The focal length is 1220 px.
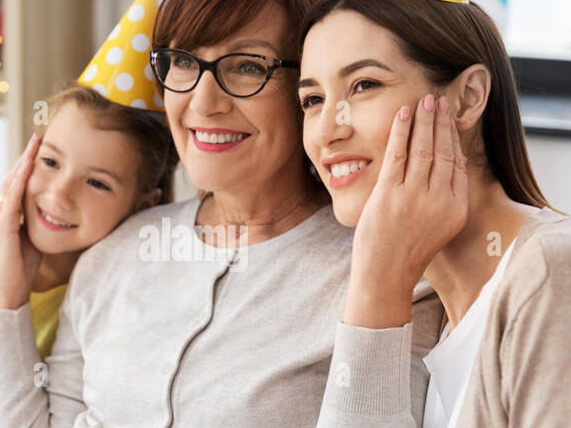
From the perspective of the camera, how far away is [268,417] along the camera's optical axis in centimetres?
132

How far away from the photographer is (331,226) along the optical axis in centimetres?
142

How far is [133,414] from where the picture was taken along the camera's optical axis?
55.1 inches

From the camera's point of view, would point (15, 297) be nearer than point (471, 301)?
No

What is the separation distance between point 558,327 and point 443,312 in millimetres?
357

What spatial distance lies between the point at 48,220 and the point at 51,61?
1882mm

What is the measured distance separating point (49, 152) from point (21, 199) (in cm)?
8

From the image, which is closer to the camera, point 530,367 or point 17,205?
point 530,367

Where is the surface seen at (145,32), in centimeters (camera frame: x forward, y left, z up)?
(154, 18, 23)

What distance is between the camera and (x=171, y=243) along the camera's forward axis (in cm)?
151

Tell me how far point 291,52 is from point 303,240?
8.4 inches

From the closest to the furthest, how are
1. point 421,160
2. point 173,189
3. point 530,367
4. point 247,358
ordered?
1. point 530,367
2. point 421,160
3. point 247,358
4. point 173,189

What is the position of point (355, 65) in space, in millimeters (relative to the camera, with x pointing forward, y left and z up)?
(1193, -67, 141)

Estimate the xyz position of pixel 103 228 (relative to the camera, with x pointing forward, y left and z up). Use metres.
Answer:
(1.58, 0.24, -0.02)

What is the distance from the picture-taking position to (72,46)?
3.48 m

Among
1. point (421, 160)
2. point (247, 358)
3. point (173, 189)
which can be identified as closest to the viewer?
point (421, 160)

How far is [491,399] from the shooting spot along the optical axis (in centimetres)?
101

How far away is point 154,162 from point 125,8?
197 cm

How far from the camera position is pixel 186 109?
4.66ft

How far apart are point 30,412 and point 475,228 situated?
65cm

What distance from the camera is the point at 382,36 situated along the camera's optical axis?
46.8 inches

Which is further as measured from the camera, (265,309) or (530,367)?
(265,309)

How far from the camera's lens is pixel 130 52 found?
5.06 ft
